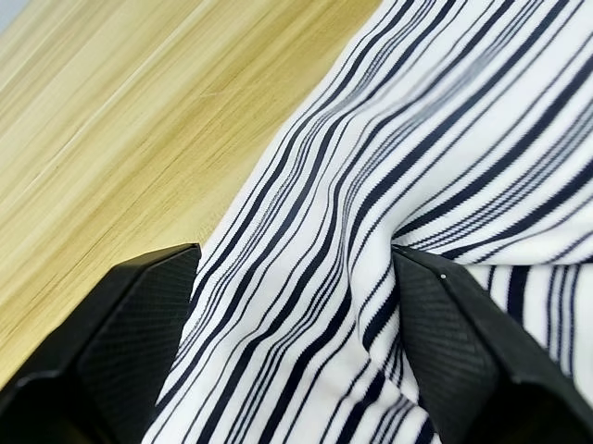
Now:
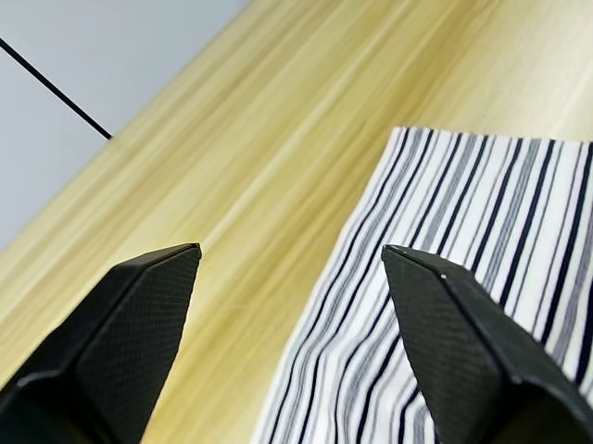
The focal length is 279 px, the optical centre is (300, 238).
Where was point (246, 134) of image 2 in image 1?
out of view
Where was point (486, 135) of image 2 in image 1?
out of view
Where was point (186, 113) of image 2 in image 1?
out of view
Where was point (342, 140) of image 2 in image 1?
out of view
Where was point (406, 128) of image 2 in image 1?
out of view
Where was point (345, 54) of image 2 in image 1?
out of view
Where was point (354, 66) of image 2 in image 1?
out of view
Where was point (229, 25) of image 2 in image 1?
out of view
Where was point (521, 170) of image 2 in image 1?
out of view
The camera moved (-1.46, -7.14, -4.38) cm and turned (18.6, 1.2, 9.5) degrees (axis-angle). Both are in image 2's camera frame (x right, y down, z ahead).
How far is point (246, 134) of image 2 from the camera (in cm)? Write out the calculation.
In image 1: out of view, so can't triangulate
Depth ≈ 36.1 cm
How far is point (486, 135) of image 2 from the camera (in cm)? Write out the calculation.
In image 1: out of view, so can't triangulate
Depth ≈ 19.6 cm
